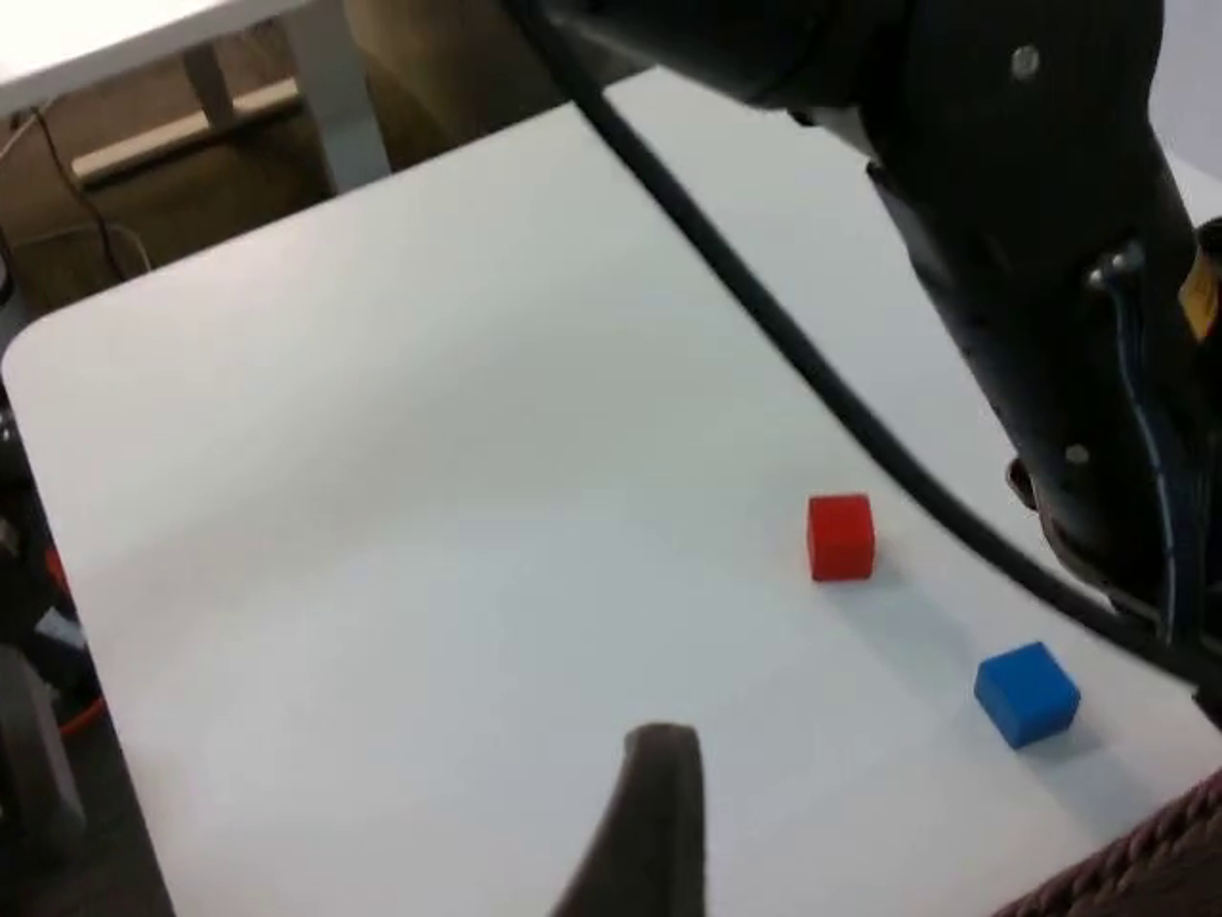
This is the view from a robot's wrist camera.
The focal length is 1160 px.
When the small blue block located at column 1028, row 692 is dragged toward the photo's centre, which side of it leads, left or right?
left

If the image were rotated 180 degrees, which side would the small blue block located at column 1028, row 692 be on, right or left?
left

